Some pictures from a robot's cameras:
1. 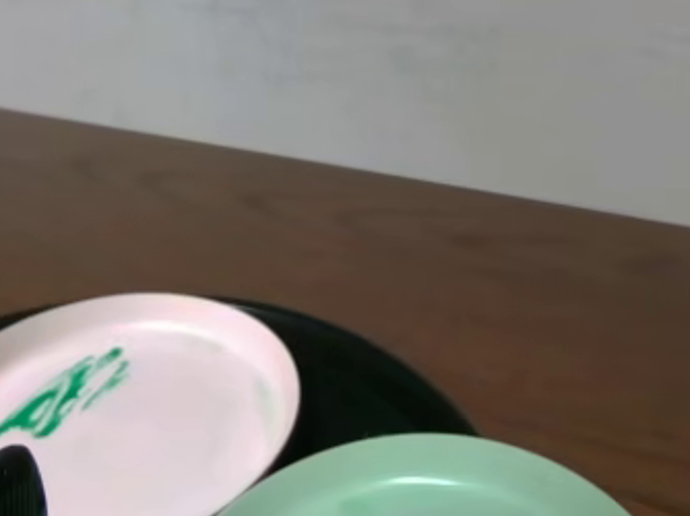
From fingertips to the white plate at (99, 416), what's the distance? 298 millimetres
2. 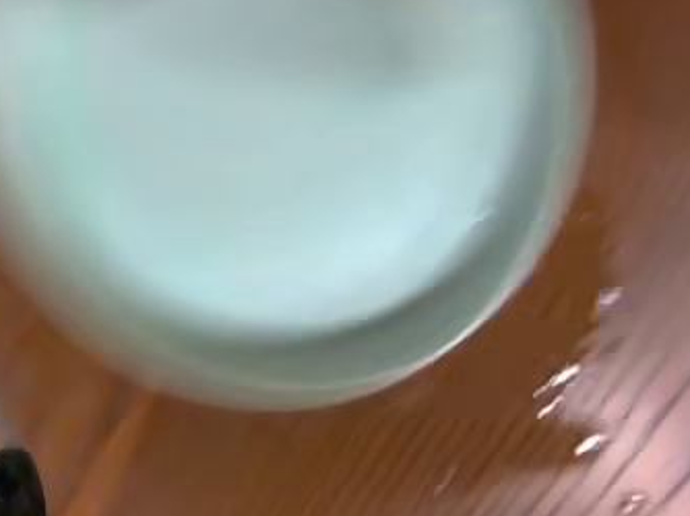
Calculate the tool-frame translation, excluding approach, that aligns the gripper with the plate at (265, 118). 33 millimetres to the left; 21 millimetres up
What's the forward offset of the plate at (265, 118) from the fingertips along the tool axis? 153 millimetres
